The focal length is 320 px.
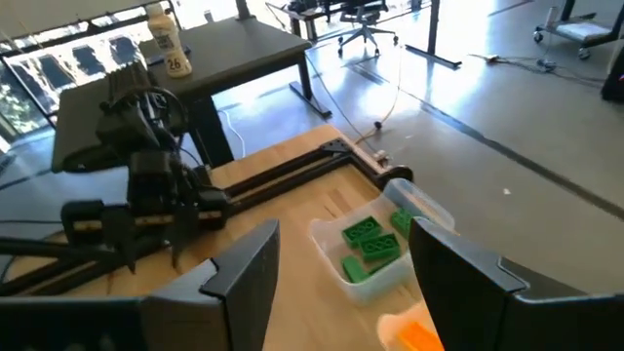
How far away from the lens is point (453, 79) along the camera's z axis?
9.020ft

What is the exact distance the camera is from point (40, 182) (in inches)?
97.46

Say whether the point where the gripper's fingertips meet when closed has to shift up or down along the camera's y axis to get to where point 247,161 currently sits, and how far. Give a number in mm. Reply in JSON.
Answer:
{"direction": "up", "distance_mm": 55}

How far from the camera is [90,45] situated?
2.67m

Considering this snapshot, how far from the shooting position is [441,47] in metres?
3.27

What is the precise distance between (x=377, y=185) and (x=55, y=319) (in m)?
0.63

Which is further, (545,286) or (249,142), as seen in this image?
(249,142)

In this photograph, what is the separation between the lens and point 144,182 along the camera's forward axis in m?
0.39

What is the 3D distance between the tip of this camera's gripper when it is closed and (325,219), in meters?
0.51

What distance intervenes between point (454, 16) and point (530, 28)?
91.6 cm

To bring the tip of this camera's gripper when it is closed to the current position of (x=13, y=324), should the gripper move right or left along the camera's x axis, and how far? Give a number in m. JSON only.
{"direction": "left", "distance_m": 0.046}

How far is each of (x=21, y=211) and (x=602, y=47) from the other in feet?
15.88

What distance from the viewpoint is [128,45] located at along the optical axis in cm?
280.0

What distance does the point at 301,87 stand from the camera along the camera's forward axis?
302.5 cm

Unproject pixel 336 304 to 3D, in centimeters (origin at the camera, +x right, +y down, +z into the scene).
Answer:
(2.8, 19.7, 48.4)

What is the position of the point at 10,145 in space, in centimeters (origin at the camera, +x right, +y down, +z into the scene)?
(-294.0, -28.8, 299.6)

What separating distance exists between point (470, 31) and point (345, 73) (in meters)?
1.52

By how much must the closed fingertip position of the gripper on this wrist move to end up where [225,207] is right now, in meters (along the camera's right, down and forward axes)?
(-0.140, 0.025, 0.334)

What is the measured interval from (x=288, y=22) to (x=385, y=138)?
4.323 ft

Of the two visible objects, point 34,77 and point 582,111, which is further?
point 34,77

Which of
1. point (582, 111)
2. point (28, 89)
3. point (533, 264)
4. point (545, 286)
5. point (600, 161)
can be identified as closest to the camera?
point (545, 286)

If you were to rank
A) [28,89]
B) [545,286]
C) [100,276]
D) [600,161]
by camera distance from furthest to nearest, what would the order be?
[28,89] > [600,161] > [100,276] > [545,286]

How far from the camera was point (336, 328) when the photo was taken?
1.501 ft

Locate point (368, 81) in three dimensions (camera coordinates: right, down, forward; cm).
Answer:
(46.8, -88.9, 298.1)

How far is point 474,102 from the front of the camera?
241.9 centimetres

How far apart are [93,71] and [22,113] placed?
803 mm
